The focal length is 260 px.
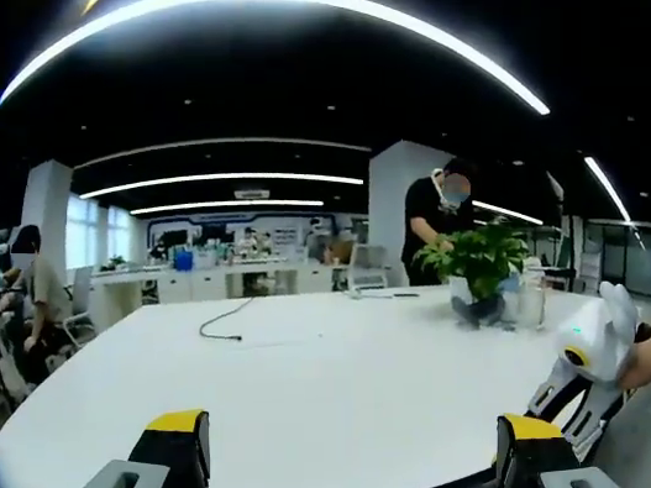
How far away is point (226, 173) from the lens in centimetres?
452.4

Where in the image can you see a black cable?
(206,328)

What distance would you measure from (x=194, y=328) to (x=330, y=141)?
3566 mm

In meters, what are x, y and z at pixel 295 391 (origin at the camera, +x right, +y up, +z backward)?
(-0.051, -0.221, -0.353)

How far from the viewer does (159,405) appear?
0.28 m

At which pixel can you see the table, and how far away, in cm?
(319, 388), 36.1 cm

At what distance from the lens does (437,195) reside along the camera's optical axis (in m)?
1.44

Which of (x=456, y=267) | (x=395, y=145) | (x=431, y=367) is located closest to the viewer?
(x=431, y=367)

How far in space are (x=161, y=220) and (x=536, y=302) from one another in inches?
231.50

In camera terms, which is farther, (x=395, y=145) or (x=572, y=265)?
(x=395, y=145)

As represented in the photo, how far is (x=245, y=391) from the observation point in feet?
1.15

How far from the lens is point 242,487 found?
15.7cm

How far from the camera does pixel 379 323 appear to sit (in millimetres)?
707

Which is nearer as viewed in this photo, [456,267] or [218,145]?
[456,267]

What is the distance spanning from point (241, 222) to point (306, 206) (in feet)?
4.34

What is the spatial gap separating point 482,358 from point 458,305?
0.765 ft

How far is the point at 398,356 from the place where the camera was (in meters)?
0.47

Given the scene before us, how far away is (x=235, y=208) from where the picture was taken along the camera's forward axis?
16.482ft

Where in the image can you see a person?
(430, 221)

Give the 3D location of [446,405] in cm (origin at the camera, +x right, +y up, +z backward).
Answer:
(16.5, -22.0, -28.2)

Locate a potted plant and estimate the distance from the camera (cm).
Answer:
(473, 265), 69.5 cm
